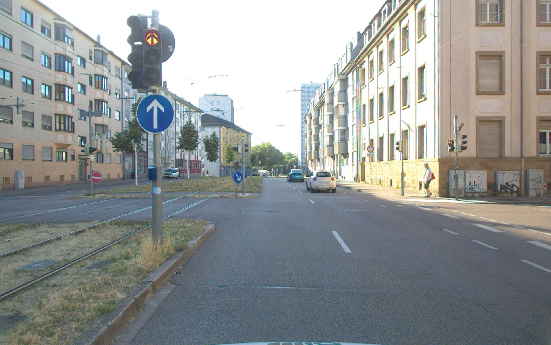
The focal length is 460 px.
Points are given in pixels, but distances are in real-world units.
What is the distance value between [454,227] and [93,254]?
8.99 m

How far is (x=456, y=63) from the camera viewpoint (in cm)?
2515

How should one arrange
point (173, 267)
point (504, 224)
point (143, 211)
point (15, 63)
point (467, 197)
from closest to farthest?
point (173, 267) < point (504, 224) < point (143, 211) < point (467, 197) < point (15, 63)

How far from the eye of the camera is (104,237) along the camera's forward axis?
1032cm

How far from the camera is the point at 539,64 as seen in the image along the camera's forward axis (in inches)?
1003

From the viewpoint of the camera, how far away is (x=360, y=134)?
4562 centimetres

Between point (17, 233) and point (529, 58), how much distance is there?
25.4 m

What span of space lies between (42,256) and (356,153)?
4056 centimetres

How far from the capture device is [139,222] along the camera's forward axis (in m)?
12.8

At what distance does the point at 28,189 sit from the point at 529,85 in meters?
38.5

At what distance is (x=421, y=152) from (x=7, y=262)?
82.2 feet

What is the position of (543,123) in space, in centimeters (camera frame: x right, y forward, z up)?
(1453, 2550, 242)

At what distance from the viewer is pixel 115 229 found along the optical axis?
450 inches

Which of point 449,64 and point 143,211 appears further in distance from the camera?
point 449,64

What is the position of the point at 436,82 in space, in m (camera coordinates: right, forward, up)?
(8.66, 25.65, 4.57)

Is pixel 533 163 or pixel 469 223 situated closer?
pixel 469 223

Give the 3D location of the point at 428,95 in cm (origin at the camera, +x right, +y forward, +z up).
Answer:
(856, 2668, 404)

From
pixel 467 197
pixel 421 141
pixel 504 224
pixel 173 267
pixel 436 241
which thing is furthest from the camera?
pixel 421 141

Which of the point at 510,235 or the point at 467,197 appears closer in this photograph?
the point at 510,235

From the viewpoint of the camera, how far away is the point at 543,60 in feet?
84.0

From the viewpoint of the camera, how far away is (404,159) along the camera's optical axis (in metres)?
31.0

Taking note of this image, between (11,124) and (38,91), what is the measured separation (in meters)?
5.28

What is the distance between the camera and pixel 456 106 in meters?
25.2
